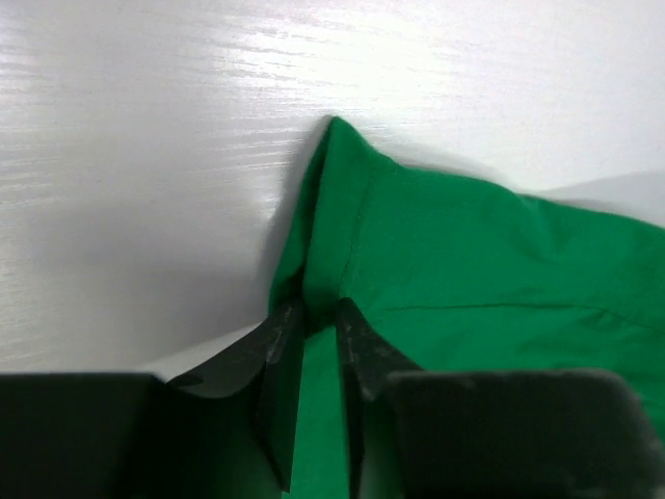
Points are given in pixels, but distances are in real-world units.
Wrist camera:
dist the spot at pixel (342, 478) to the spot at pixel (74, 210)? Reply in plain English.
Answer: About 158mm apart.
From the viewpoint of this shot, is the spot at pixel (523, 254) under 100mm away?
Answer: No.
What distance is there between the spot at pixel (391, 105) and the spot at pixel (523, 254)? Reply in plain English.
Answer: Somewhere around 97mm.
